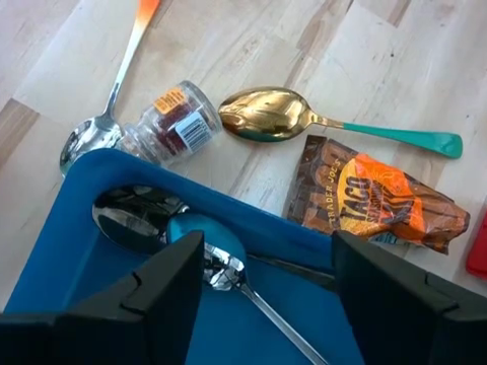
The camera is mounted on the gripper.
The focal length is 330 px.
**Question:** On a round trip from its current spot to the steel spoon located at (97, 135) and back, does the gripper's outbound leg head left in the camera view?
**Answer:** Yes

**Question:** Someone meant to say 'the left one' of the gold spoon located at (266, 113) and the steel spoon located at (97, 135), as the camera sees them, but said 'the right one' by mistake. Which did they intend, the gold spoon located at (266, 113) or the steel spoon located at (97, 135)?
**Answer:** The steel spoon

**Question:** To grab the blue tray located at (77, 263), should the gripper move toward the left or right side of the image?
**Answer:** Left

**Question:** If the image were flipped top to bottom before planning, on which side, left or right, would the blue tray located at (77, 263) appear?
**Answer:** Left

